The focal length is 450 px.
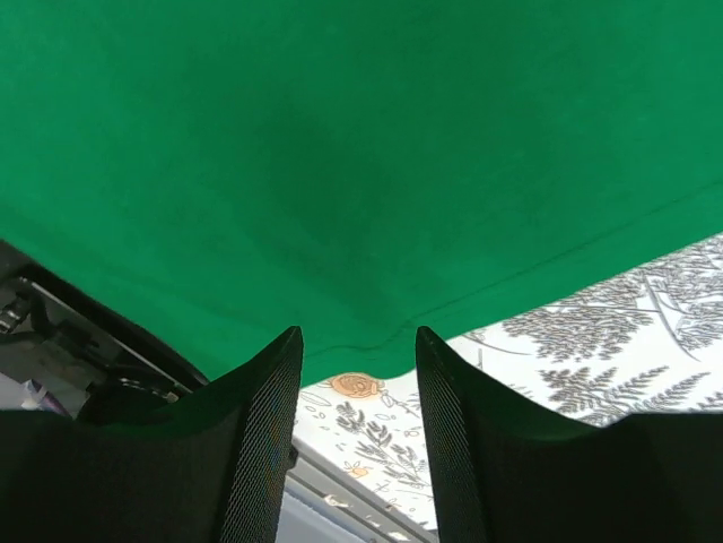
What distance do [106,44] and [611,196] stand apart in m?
0.170

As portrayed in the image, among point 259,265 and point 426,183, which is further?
point 259,265

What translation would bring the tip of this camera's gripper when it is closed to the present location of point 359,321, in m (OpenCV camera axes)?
(0.000, 0.002, 0.054)

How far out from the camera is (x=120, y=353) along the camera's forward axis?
0.244 meters

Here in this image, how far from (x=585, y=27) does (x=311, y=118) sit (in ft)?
0.268

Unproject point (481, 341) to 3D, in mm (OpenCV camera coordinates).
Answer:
(55, 29, 202)

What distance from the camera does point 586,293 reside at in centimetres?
17.6

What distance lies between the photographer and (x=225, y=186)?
16.5 cm

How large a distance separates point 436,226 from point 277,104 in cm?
7.0

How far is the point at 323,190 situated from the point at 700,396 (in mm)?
199

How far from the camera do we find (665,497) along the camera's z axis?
3.1cm

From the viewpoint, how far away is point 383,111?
0.455 feet

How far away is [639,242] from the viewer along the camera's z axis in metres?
0.157

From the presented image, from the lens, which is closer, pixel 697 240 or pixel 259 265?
pixel 697 240

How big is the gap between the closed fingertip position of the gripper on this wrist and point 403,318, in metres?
0.053

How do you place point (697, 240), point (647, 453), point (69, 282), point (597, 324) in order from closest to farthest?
point (647, 453), point (697, 240), point (597, 324), point (69, 282)

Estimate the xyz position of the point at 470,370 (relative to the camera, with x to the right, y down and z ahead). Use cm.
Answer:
(2.5, 2.2, 10.2)

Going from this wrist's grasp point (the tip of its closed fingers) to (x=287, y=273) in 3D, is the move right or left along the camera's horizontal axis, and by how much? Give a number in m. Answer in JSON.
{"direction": "left", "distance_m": 0.030}

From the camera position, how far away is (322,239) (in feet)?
0.575

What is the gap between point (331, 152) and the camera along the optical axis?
0.493 feet

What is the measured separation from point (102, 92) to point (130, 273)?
86 mm

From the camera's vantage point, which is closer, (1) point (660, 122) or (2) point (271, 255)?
(1) point (660, 122)

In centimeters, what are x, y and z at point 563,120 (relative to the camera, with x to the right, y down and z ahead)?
(6.1, -4.7, 13.3)

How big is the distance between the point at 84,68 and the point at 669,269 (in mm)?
216

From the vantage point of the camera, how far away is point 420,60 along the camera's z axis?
0.417 feet

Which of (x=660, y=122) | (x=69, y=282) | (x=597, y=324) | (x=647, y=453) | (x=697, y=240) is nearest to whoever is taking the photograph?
(x=647, y=453)

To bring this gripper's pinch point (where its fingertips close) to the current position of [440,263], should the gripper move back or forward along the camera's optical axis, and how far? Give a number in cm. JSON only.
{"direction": "forward", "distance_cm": 2.6}
